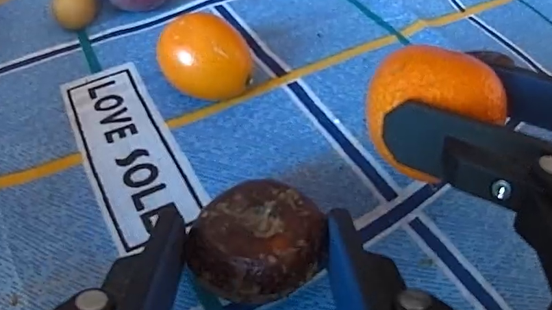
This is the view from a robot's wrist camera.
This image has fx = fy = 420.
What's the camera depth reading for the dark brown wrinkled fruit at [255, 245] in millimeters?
Looks like 104 mm.
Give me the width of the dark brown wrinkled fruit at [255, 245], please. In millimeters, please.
Around 38 mm, I'd say.
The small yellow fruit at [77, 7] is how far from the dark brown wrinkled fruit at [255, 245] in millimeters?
168 mm
